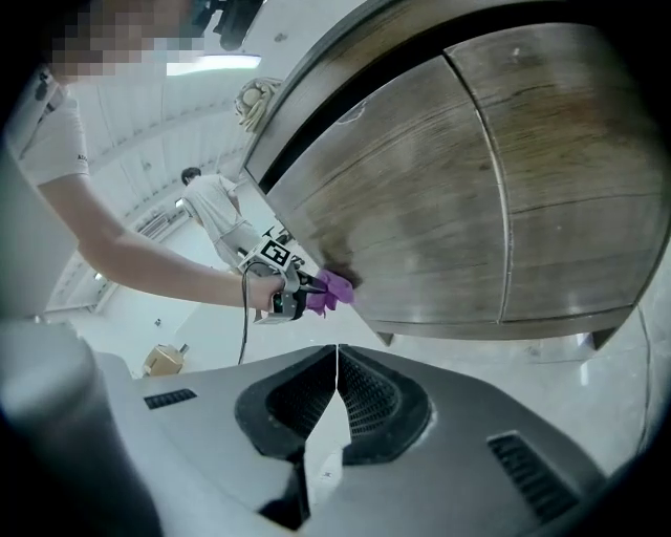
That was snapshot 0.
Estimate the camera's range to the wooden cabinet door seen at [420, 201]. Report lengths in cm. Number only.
18.4
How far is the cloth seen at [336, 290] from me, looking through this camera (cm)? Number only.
38.6
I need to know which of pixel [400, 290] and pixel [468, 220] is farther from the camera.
pixel [400, 290]
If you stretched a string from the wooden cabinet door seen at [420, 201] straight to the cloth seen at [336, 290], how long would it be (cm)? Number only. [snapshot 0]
27.1
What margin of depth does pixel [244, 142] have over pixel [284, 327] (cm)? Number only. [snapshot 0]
197.0
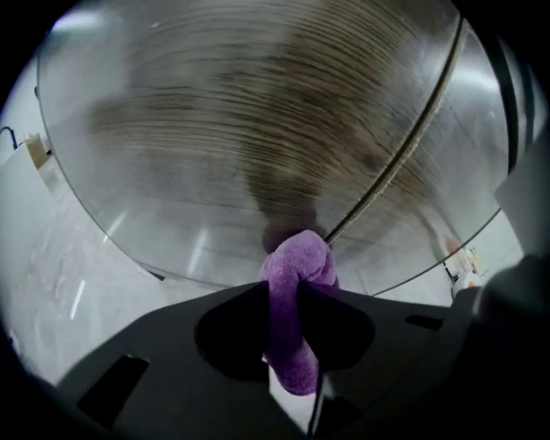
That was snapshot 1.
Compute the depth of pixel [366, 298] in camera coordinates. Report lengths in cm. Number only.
5.9
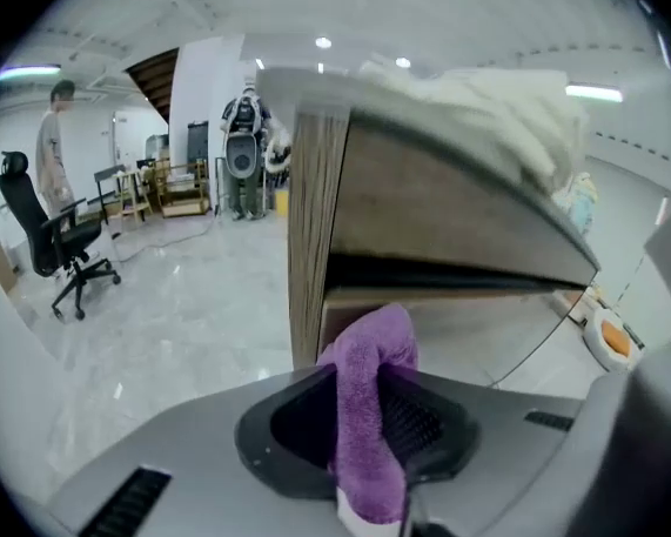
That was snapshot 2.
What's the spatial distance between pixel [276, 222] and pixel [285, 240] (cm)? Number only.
53.6
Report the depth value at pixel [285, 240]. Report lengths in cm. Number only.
168.0
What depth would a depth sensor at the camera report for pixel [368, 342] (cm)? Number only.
9.1
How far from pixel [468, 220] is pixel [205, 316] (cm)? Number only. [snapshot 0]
162.5
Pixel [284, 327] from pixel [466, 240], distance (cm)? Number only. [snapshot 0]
121.5
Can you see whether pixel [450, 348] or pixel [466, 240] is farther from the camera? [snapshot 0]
pixel [450, 348]
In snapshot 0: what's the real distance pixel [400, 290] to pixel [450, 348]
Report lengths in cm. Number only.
34.7
